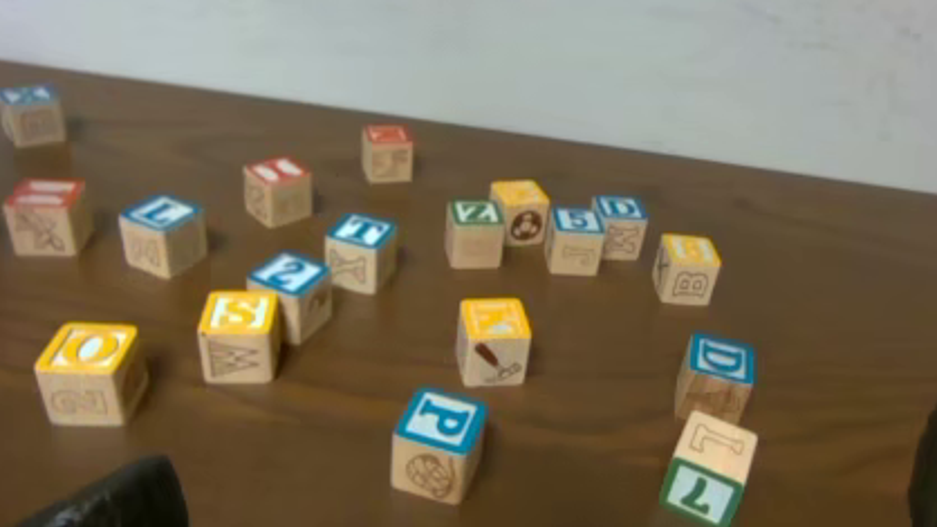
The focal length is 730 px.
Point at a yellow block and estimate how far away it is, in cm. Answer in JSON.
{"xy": [494, 315], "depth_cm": 34.4}
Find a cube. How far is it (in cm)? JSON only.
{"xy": [444, 418], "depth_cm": 28.7}
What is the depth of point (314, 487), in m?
0.287
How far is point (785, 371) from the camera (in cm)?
39.6
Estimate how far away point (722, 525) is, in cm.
29.9
